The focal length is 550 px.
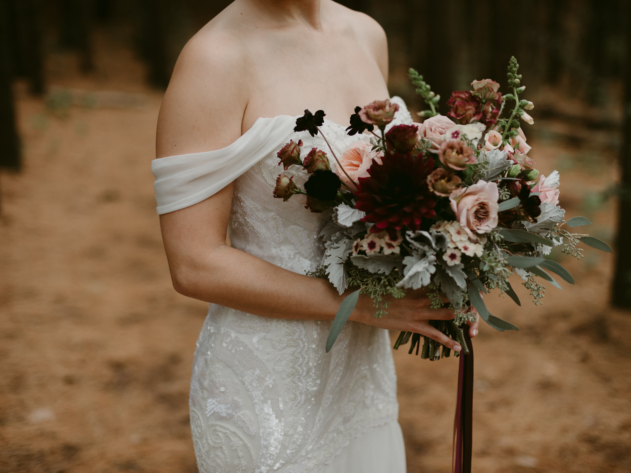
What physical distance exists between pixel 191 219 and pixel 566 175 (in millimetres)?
10076

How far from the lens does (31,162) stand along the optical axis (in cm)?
917

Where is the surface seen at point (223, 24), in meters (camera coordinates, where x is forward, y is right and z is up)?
(1.64, -0.28, 0.63)

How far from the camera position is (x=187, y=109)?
151cm

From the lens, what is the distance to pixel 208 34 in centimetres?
159

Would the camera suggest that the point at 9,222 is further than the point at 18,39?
No

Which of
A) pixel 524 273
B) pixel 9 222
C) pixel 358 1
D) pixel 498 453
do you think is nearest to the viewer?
pixel 524 273

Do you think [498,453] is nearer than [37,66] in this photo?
Yes

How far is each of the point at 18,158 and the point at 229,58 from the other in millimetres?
8277

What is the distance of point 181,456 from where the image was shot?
3898 mm

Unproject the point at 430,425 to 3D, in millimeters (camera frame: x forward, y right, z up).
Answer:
(4258, 891, -1471)

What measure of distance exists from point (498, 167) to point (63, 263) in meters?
6.13

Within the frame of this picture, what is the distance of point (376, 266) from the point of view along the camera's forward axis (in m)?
1.47

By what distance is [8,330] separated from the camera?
5102 mm

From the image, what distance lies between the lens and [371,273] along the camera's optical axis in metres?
1.51

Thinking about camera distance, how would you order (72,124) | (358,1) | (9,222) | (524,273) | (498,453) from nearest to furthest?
(524,273) < (498,453) < (9,222) < (72,124) < (358,1)

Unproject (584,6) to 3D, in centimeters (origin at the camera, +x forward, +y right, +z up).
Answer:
(2286, 1128, 964)

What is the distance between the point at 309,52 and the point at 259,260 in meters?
0.73

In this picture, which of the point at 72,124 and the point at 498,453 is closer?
the point at 498,453

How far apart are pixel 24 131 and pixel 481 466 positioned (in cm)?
1006

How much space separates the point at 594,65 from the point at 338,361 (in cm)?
1856

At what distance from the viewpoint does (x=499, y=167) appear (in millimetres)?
1497

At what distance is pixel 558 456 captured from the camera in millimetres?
3796
